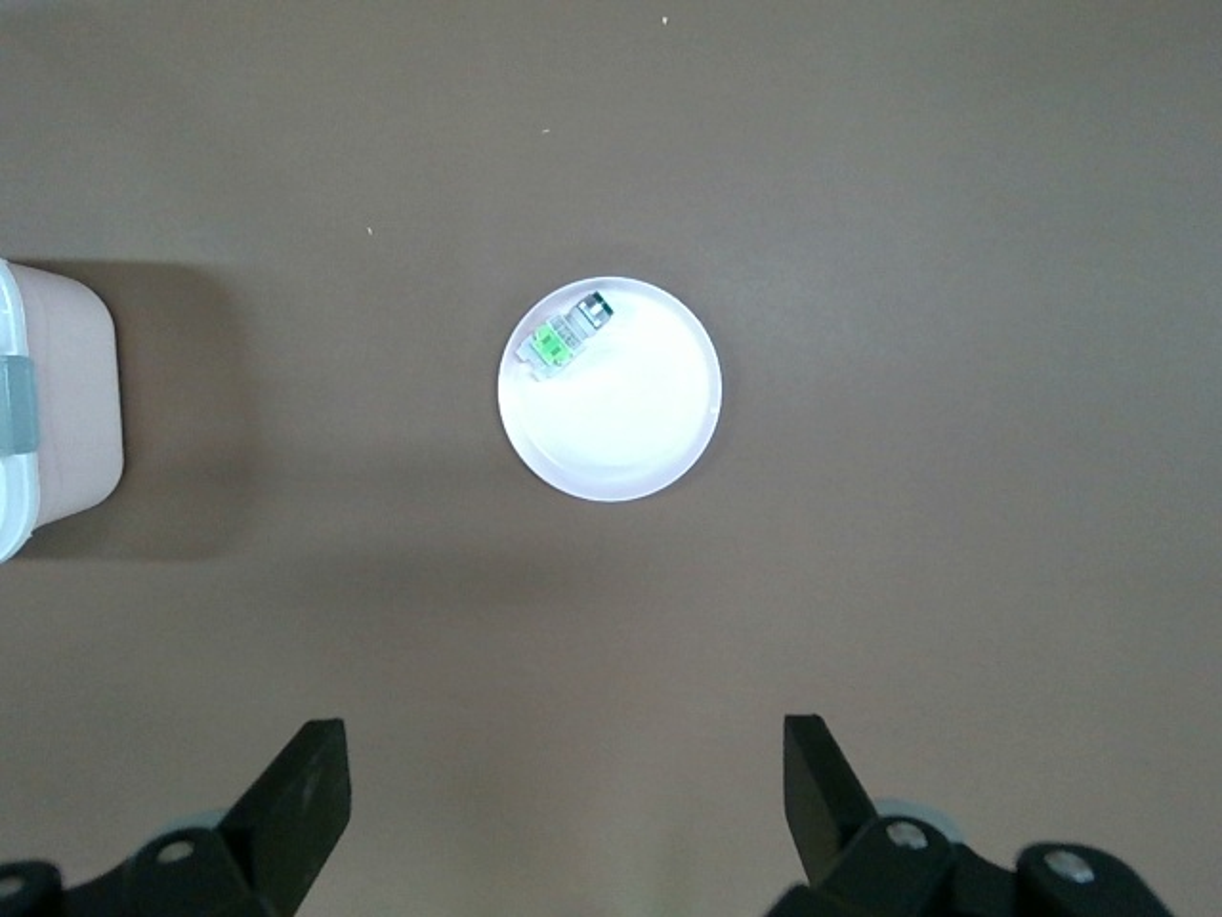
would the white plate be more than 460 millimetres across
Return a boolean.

false

